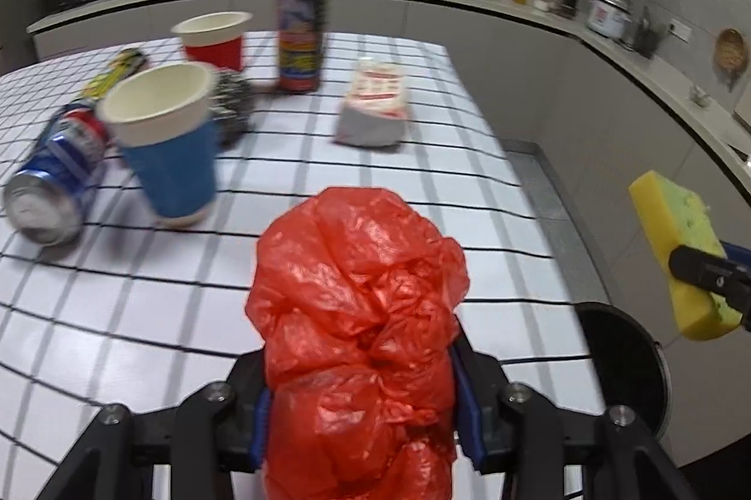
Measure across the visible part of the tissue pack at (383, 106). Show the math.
True size ~ 5.5 cm
Edges: (343, 99), (409, 111)
Apparent size = sqrt((409 - 343)**2 + (111 - 99)**2) = 67 px
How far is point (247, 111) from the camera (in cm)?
26.5
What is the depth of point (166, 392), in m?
0.139
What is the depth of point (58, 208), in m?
0.163
